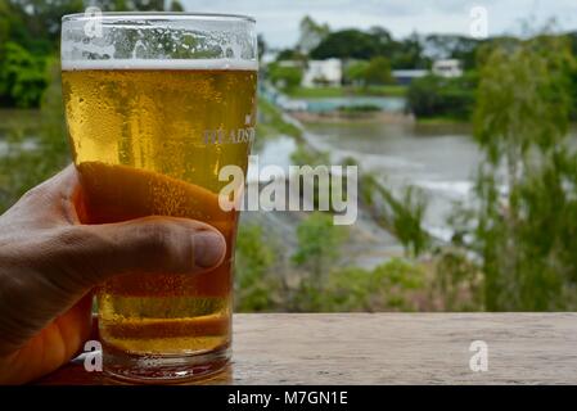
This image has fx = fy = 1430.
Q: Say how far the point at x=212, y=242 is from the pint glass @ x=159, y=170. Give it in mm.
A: Somewhere around 36 mm.
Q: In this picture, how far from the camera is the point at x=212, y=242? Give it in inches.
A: That's 22.3 in.
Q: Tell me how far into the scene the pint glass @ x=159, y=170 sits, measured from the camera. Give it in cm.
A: Looks like 57.1 cm.
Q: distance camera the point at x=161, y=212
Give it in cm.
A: 56.9 cm.
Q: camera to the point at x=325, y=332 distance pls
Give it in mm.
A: Looks like 610 mm.
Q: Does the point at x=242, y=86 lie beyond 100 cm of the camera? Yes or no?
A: no
